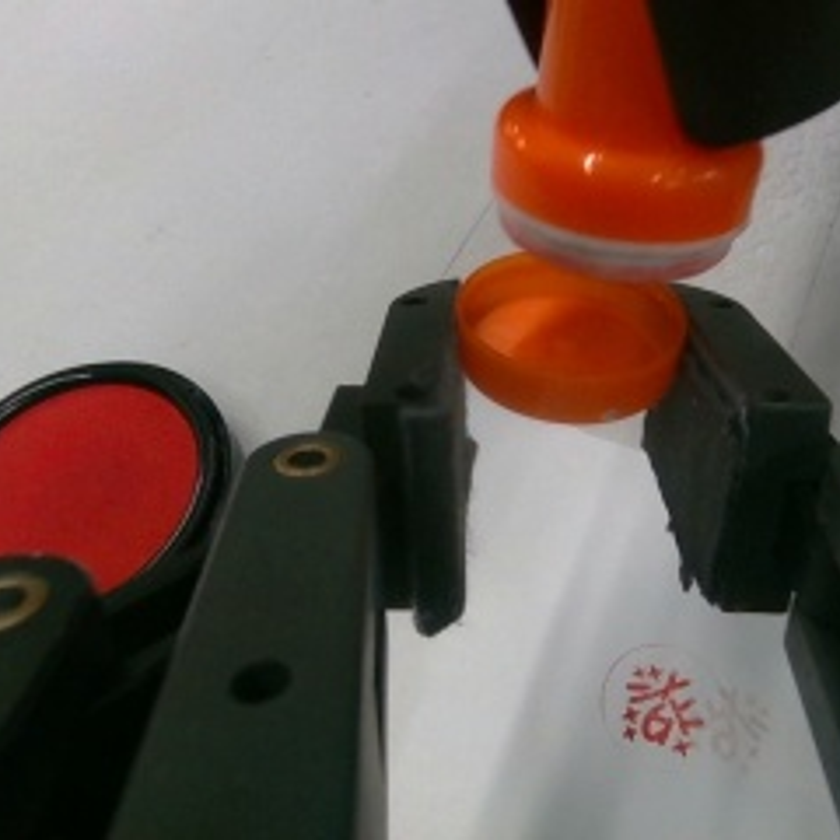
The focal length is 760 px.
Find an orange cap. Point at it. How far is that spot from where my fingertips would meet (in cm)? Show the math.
Where the fingertips would meet: pixel (541, 387), depth ≈ 10.8 cm
Orange cap: pixel (565, 372), depth ≈ 9.4 cm
Forward = object depth - fingertip depth = 9.4 - 10.8 = -1.4 cm
Right of the fingertips ≈ 0.2 cm
Down from the fingertips ≈ -0.1 cm
Total distance = √(forward² + right² + down²) = √((-1.4)² + 0.2² + (-0.1)²) = 1.4 cm
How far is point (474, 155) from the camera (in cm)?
23.3
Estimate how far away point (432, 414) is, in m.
0.08
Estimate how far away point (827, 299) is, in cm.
19.8
